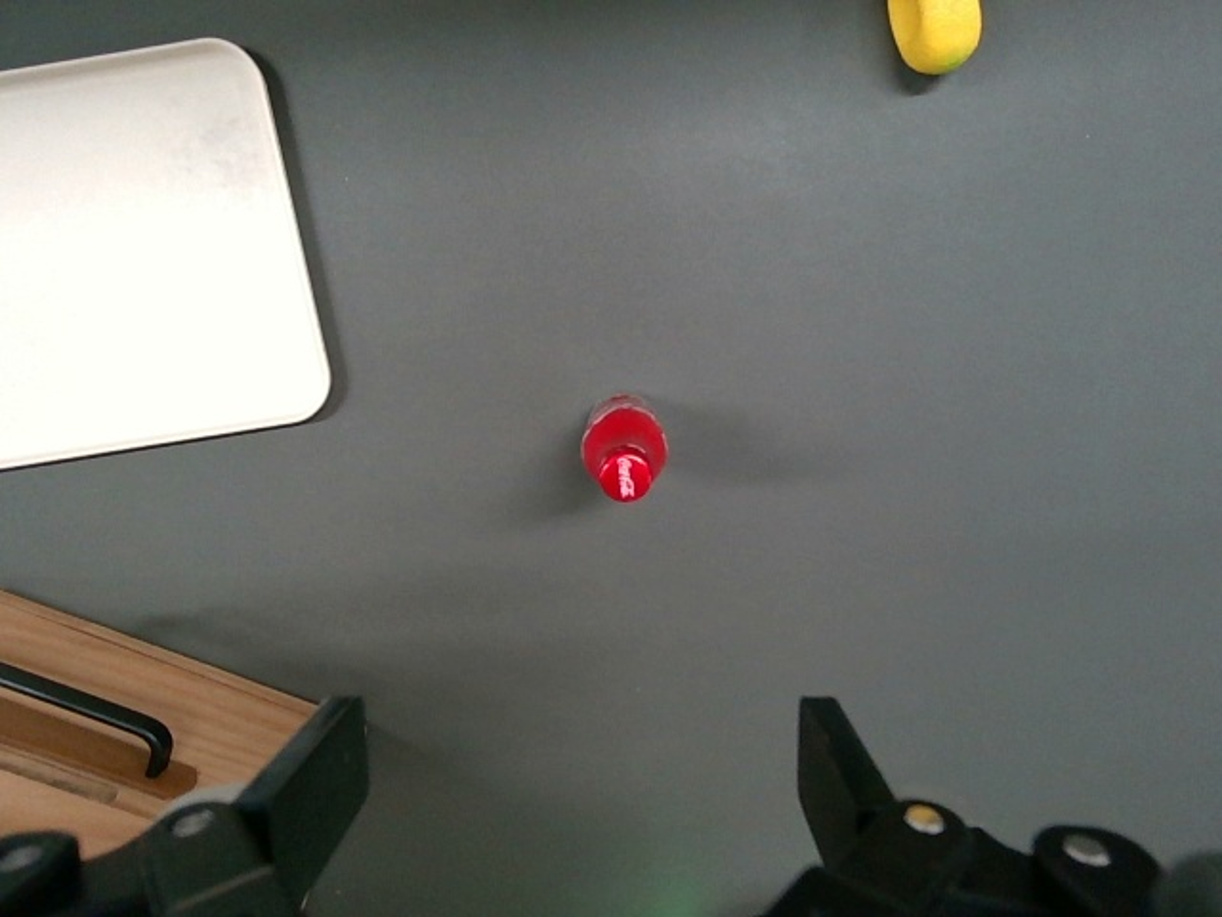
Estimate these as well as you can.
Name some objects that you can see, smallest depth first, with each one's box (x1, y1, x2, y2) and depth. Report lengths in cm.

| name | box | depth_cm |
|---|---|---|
| red bottle | [580, 394, 668, 502] | 41.1 |
| wooden drawer | [0, 592, 315, 858] | 45.3 |
| white tray | [0, 38, 330, 468] | 54.5 |

